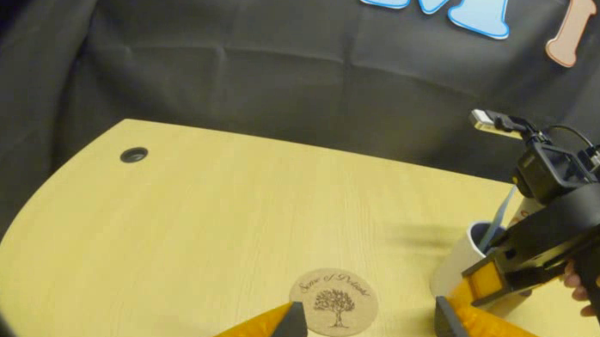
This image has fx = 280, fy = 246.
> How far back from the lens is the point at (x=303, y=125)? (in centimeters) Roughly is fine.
68
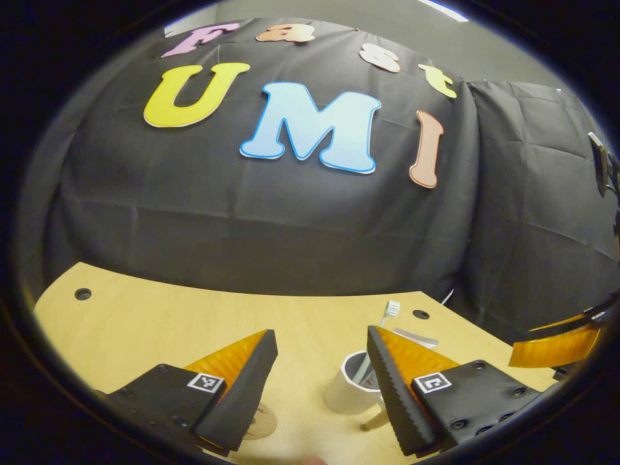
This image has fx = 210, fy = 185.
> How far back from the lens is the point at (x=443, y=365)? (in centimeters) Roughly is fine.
7
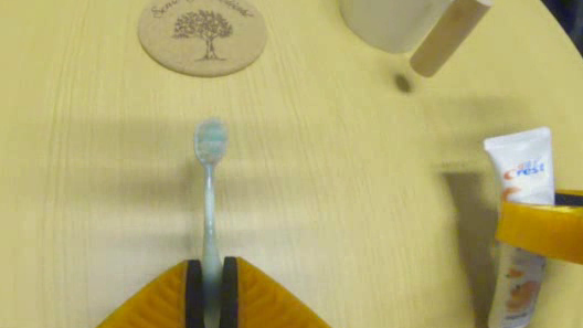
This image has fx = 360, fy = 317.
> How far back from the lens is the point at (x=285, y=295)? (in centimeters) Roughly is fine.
12
